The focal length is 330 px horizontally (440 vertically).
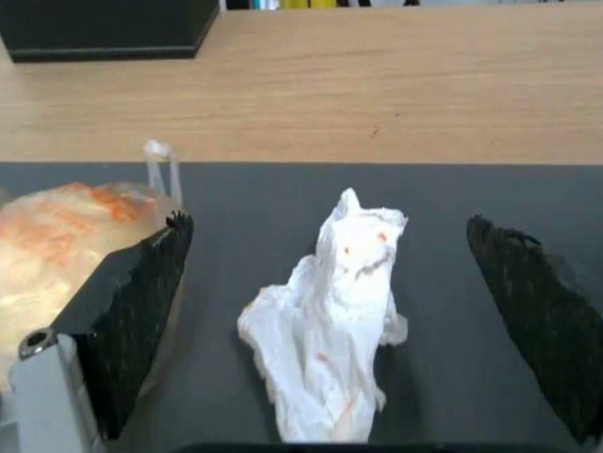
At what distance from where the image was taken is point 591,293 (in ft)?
0.253

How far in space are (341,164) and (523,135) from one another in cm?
14.8

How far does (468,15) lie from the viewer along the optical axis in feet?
1.281

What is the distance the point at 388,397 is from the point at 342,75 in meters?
0.227

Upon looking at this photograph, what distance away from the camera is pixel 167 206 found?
0.150 metres

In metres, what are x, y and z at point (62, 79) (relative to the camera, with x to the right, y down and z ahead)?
(-0.216, -0.099, 0.297)

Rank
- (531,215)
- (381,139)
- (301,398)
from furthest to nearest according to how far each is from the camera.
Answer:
(381,139) > (531,215) > (301,398)

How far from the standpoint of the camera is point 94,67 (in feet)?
1.020

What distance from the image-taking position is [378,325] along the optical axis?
0.122m

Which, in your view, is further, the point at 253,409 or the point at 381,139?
the point at 381,139

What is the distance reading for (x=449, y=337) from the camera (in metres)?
0.156

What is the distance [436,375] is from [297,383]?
67 millimetres

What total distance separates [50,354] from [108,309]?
0.044 feet

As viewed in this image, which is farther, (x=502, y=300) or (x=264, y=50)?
(x=264, y=50)

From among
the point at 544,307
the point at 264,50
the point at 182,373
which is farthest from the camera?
the point at 264,50

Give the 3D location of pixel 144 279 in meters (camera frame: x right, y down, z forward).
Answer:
(-0.044, 0.011, 0.093)

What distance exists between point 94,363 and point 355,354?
80mm

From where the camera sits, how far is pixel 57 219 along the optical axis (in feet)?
0.377

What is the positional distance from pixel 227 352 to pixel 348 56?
0.254 meters

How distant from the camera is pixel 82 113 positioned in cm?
26.5

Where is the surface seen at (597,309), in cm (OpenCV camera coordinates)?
(6.6, 1.4, 7.3)

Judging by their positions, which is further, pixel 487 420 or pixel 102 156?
pixel 102 156

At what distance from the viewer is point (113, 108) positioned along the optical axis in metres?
0.269
